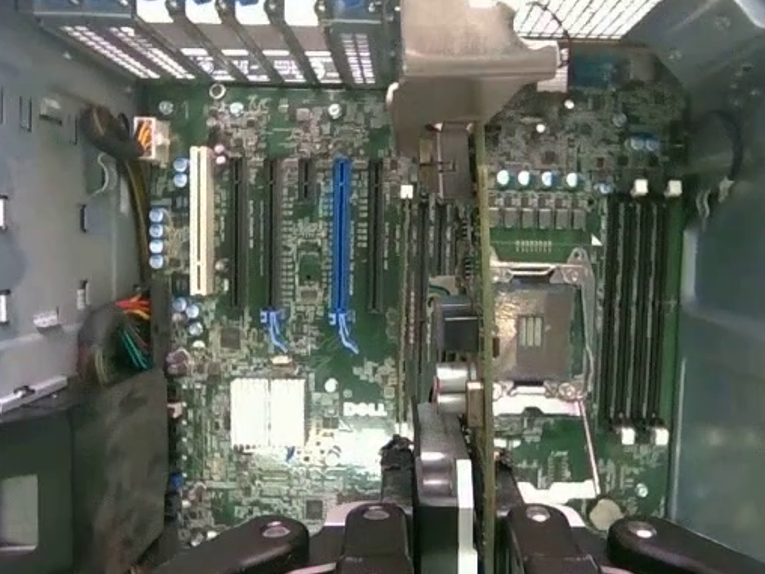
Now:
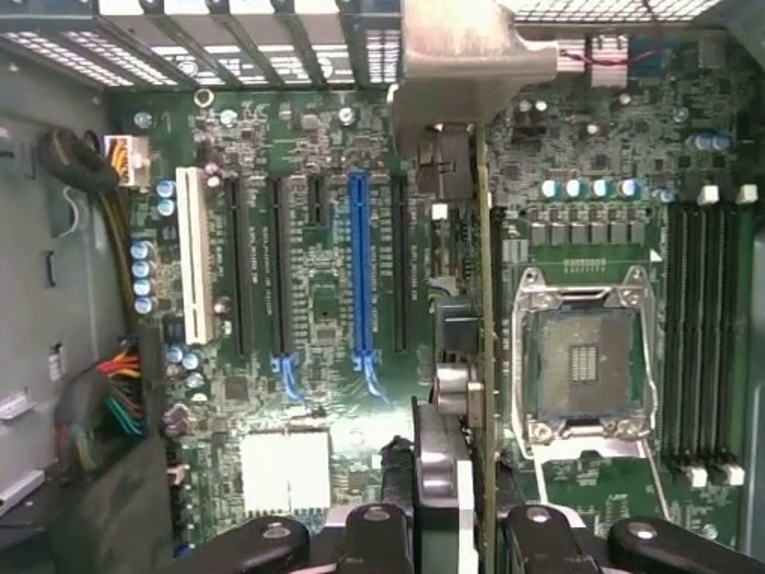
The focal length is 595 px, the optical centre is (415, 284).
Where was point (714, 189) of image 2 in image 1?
[644, 182]
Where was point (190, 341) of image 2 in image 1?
[193, 292]
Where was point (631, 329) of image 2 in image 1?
[573, 303]
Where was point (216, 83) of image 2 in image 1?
[227, 79]
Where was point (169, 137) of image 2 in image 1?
[186, 123]
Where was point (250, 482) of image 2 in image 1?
[237, 420]
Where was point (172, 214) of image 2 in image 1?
[185, 186]
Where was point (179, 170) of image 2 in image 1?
[193, 149]
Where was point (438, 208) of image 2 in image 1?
[405, 188]
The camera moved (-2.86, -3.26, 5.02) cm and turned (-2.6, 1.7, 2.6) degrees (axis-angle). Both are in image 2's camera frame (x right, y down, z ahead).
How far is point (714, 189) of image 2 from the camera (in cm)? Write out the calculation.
Same point in image 1: (644, 182)
Lens distortion: small
Without the rotation = (644, 182) rotated by (2.6, -1.7, -2.6) degrees = (621, 145)
Shift in x = 621 - 714 = -93 px
Pixels from centre = 621 - 415 = 206 px
Depth = (focal length · move right - pixels from centre · move ahead) / shift = (595 · (-2.86) - 206 · 5.02) / (-93) = (-1701.7 - 1034.12) / (-93) = -2735.82 / (-93) = 29.4 cm
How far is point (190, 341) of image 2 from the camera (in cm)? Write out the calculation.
Same point in image 1: (193, 292)
Lens distortion: small
Without the rotation = (193, 292) rotated by (2.6, -1.7, -2.6) degrees = (173, 276)
Shift in y = 276 - 341 = -65 px
Pixels from centre = 276 - 284 = -8 px
Depth = (focal length · move down - pixels from centre · move ahead) / shift = (595 · (-3.26) - (-8) · 5.02) / (-65) = (-1939.7 - (-40.16)) / (-65) = -1899.54 / (-65) = 29.2 cm
